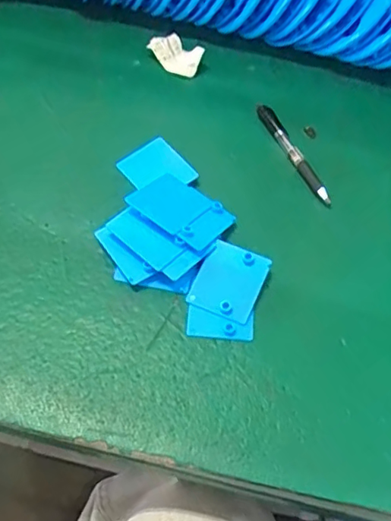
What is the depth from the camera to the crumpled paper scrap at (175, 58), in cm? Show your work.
Edges: (148, 42), (198, 67)
Physical size across the view ≈ 6.1 cm
Size in the image = sqrt((198 - 148)^2 + (67 - 42)^2) = 56 px
Focal length ≈ 540 px
Distance from the camera = focal length * physical size / size in the image = 540 * 6.1 / 56 = 58.8 cm
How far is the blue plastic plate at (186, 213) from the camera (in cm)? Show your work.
Edges: (143, 187), (220, 235)
Physical size across the view ≈ 7.8 cm
Size in the image = sqrt((220 - 143)^2 + (235 - 187)^2) = 91 px
Distance from the camera = focal length * physical size / size in the image = 540 * 7.8 / 91 = 46.3 cm
